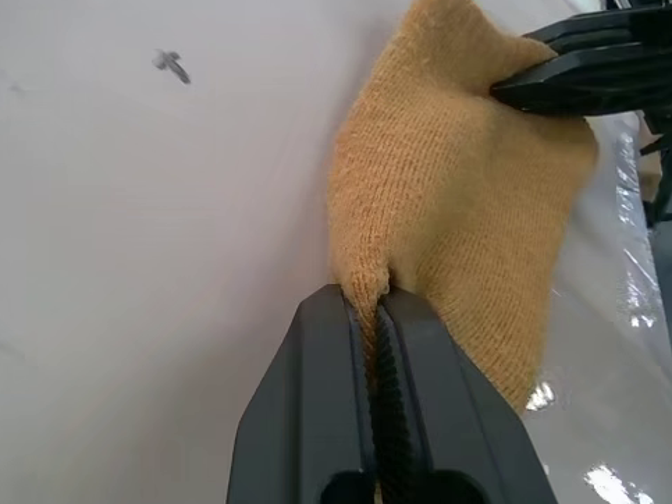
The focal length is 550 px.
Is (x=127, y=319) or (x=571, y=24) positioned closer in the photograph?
(x=127, y=319)

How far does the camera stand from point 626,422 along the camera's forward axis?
0.489ft

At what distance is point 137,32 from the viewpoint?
111mm

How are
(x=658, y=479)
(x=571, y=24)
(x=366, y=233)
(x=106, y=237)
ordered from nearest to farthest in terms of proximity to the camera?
(x=106, y=237) < (x=366, y=233) < (x=658, y=479) < (x=571, y=24)

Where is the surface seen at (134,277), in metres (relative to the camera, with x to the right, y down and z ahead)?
(-0.032, 0.004, 0.085)

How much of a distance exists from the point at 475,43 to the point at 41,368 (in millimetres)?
152

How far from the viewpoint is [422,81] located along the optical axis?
0.505ft

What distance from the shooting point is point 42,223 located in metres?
0.080

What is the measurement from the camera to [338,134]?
12.9cm

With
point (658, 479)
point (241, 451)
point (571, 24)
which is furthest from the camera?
point (571, 24)

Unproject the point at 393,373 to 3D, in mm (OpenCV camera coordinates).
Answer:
(8, 17, 75)

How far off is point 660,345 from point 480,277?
0.325 ft

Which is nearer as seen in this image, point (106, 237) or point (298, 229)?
point (106, 237)

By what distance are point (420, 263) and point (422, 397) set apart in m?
0.051

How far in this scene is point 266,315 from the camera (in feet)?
0.309

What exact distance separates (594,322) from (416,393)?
0.118m

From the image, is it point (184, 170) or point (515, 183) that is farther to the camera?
point (515, 183)

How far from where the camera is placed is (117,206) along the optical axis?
8.9 cm

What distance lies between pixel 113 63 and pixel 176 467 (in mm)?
75

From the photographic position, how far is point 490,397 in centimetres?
7.1

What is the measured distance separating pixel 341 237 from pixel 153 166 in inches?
1.48

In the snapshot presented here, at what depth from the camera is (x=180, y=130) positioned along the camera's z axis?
10.5cm

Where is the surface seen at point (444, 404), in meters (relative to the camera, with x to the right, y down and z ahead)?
(0.013, 0.019, 0.067)
